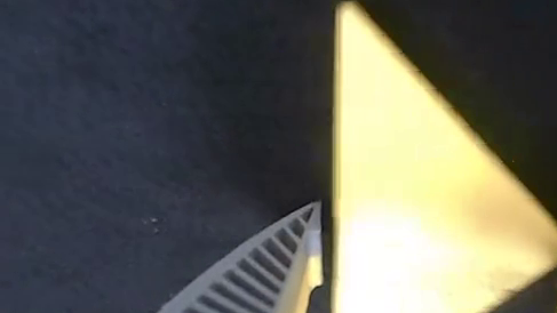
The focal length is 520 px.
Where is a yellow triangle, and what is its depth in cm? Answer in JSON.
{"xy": [440, 232], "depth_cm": 10.8}
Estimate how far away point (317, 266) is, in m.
0.110
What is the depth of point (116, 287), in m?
0.118
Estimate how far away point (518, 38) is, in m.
0.093
